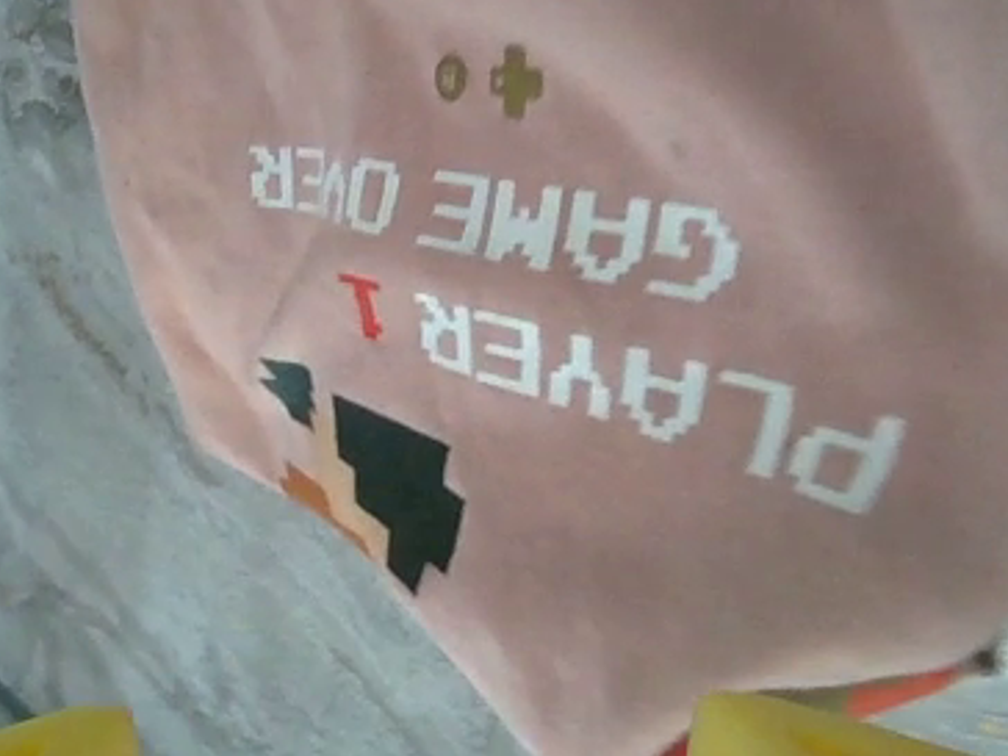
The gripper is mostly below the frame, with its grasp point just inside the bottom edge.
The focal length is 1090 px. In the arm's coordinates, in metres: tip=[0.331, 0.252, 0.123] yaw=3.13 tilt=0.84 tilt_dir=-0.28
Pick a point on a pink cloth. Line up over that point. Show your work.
Pink cloth: pixel (690, 120)
Spot straight below the gripper: (794, 530)
Offset right in the picture ≈ -0.019 m
Offset up in the picture ≈ 0.051 m
Picture right, in the arm's axes = (cos(yaw), sin(yaw)) = (cos(3.13), sin(3.13)) = (-1.000, 0.012)
Picture up, in the arm's axes = (-sin(yaw), cos(yaw)) = (-0.012, -1.000)
Move = offset right * picture right + offset up * picture up = -0.019 * (-1.000, 0.012) + 0.051 * (-0.012, -1.000) = (0.018, -0.051) m
Target = tip + move = (0.331, 0.252) + (0.018, -0.051) = (0.349, 0.201) m
Length of the move = sqrt(0.018^2 + (-0.051)^2) = 0.054 m
Lined up already (within 0.02 m)? 0.054 >= 0.02, so no
